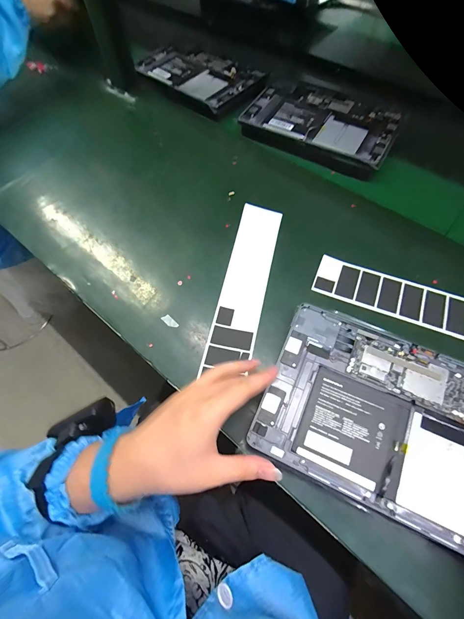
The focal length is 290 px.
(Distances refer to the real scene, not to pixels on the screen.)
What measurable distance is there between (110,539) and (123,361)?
1040mm

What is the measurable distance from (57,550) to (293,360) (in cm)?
25.6

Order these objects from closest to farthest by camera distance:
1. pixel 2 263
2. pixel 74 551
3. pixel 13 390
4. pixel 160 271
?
pixel 74 551, pixel 160 271, pixel 2 263, pixel 13 390

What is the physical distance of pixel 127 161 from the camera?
505mm

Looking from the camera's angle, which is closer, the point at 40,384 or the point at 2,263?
the point at 2,263

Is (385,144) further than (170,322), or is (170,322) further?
(385,144)

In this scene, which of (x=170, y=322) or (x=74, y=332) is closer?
(x=170, y=322)

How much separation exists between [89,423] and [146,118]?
1.800ft

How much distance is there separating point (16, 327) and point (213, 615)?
123.3cm

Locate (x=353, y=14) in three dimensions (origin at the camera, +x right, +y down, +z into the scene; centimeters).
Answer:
(32.6, -79.2, 77.8)

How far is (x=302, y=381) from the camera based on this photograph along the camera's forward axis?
0.31 meters

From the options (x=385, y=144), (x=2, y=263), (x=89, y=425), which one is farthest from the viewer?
(x=2, y=263)

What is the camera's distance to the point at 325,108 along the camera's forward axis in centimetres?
52.4

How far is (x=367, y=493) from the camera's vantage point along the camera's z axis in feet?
0.86

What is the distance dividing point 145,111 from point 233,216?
33.0 cm

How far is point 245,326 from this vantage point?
0.36 m

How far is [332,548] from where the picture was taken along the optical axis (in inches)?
17.78

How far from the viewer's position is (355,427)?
0.28 m

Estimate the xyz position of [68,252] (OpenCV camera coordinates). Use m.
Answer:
(-0.241, -0.084, 0.427)

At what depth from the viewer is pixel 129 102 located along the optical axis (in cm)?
57.4

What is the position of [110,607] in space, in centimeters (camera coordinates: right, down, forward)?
(-8.7, 21.2, 20.6)

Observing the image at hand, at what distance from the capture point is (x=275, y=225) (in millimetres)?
421

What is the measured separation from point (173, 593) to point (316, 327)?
0.27 m
